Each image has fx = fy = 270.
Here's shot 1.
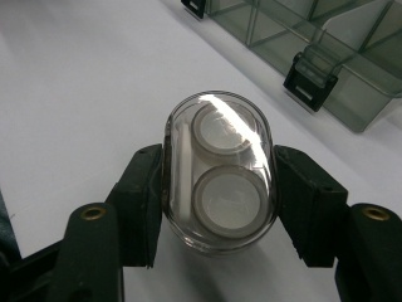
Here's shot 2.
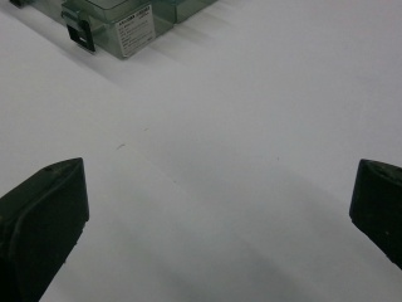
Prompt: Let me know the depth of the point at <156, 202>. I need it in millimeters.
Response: From the lens, the point at <156, 202> is about 146 millimeters away.

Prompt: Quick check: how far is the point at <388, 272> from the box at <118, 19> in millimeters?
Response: The estimated distance from the box at <118, 19> to the point at <388, 272> is 213 millimeters.

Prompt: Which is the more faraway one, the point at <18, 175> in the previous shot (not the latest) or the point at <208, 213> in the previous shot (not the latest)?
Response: Of the point at <18, 175> in the previous shot (not the latest) and the point at <208, 213> in the previous shot (not the latest), the one sitting further away is the point at <18, 175> in the previous shot (not the latest).

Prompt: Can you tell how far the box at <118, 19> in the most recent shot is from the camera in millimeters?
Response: From where the picture was taken, the box at <118, 19> in the most recent shot is about 186 millimeters away.

